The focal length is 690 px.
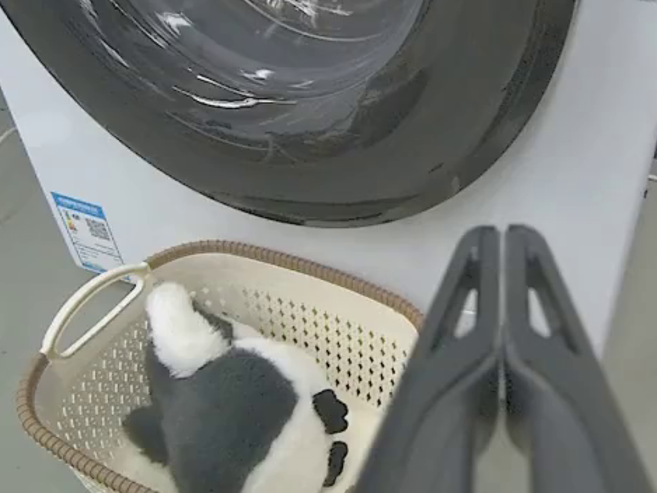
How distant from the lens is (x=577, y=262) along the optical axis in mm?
513

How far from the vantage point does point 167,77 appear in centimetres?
58.0

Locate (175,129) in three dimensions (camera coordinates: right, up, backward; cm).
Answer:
(-11.8, 9.4, -58.4)

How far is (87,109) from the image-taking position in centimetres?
62.7

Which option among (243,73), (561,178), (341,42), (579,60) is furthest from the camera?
(243,73)

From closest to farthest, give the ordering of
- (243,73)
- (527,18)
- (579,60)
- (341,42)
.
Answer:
(527,18) → (579,60) → (341,42) → (243,73)

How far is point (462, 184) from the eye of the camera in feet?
1.507

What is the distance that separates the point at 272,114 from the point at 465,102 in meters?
0.175

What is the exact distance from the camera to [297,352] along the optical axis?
63.6 centimetres

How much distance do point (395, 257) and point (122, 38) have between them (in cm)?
28.0

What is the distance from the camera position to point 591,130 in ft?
1.434

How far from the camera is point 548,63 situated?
0.376 m

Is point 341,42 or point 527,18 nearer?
point 527,18

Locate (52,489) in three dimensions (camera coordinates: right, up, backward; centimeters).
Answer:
(-24.2, -21.7, -69.6)

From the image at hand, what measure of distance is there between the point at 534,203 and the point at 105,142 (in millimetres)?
415

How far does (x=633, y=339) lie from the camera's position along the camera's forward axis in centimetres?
74.7

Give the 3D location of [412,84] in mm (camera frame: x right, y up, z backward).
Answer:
(54, 106, -445)

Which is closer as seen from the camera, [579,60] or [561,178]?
[579,60]

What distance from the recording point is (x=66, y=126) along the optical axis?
0.719 m

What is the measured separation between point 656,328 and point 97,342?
579 millimetres

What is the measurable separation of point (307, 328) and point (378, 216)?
20.9 centimetres

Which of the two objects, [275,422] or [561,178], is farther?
[275,422]

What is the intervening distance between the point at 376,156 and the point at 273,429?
0.772 feet
